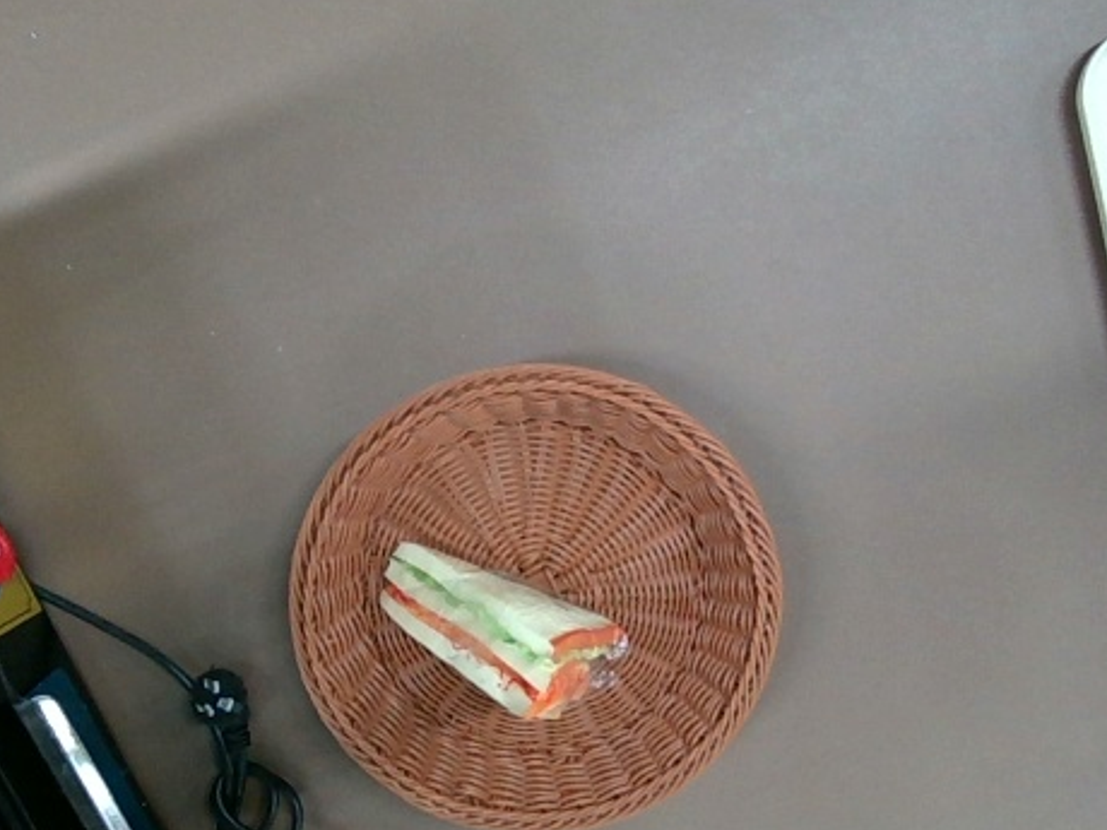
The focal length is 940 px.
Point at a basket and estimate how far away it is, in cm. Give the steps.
Position in the image: (564, 477)
Opposite edges: (292, 599), (780, 599)
Apparent span = 780 − 292 = 488 px
Physical span ≈ 29.5 cm
Depth = focal length × physical span ÷ apparent span = 940 × 29.5 ÷ 488 = 56.8 cm
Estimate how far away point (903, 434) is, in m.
0.589
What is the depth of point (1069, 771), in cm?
63.0
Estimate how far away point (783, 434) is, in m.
0.590
